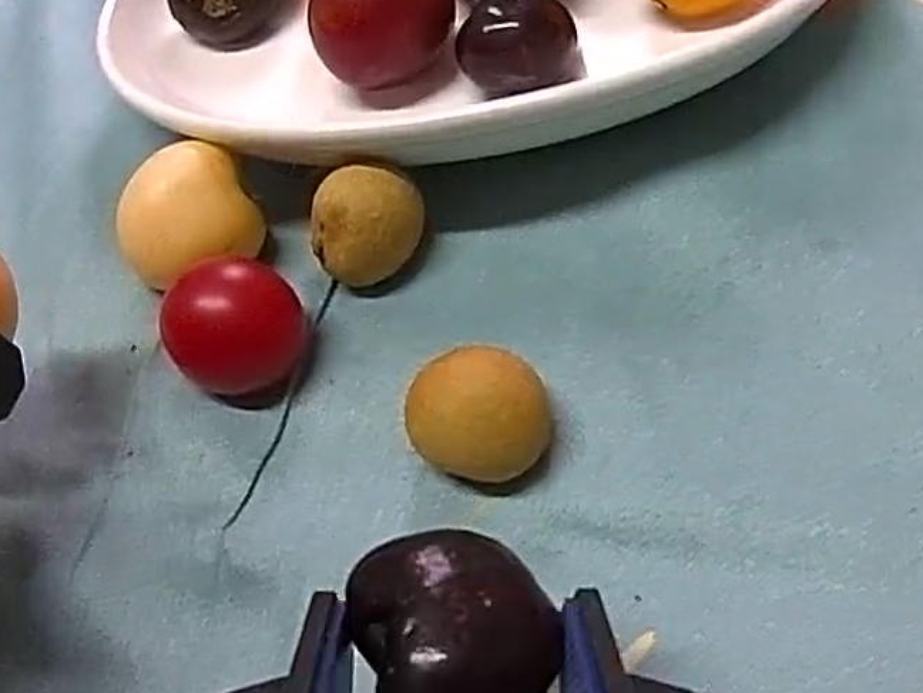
Input: gripper aperture needed for the red cherry tomato at (231, 324)? Report lengths in cm. Say it as you would aloud.
Output: Three centimetres
